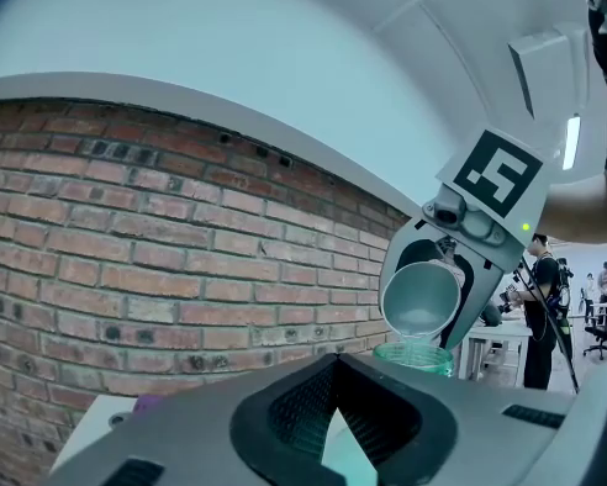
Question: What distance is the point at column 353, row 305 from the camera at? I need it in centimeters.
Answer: 62.2 cm

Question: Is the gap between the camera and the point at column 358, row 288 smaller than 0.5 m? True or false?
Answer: False

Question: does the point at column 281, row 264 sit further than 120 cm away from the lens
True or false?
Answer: False

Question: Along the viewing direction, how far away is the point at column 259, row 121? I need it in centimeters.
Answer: 43.9 cm

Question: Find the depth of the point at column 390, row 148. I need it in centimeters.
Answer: 68.3 cm

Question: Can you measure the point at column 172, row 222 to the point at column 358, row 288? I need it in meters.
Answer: 0.603 m

